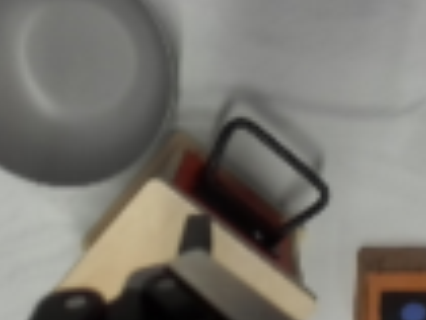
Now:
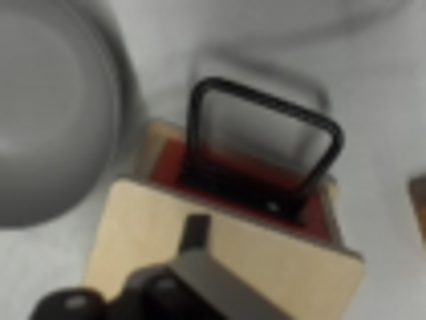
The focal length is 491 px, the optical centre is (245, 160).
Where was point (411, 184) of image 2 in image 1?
[362, 251]
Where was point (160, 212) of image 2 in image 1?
[177, 214]
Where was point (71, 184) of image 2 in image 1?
[95, 160]
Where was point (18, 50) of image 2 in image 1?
[90, 36]
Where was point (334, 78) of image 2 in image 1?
[334, 149]
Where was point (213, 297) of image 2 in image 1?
on the gripper
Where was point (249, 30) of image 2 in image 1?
[283, 89]
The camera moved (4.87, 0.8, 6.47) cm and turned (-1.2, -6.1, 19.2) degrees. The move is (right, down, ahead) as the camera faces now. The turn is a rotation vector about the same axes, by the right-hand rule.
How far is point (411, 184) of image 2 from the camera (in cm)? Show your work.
Match in image 1: (362, 251)
Lens distortion: small
Corrected for the turn = (362, 251) rotated by (1.2, 6.1, -19.2) degrees = (440, 190)
Parallax in x = 440 - 411 = 29 px
Pixels from centre = 440 - 245 = 195 px
Depth = (focal length * move right - pixels from centre * move ahead) / parallax = (491 * 4.87 - 195 * 6.47) / 29 = (2391.17 - 1261.65) / 29 = 1129.52 / 29 = 38.9 cm
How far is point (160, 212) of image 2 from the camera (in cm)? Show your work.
Match in image 1: (177, 214)
Lens distortion: small
Corrected for the turn = (177, 214) rotated by (1.2, 6.1, -19.2) degrees = (248, 214)
Parallax in x = 248 - 160 = 88 px
Pixels from centre = 248 - 245 = 3 px
Depth = (focal length * move right - pixels from centre * move ahead) / parallax = (491 * 4.87 - 3 * 6.47) / 88 = (2391.17 - 19.41) / 88 = 2371.76 / 88 = 27.0 cm
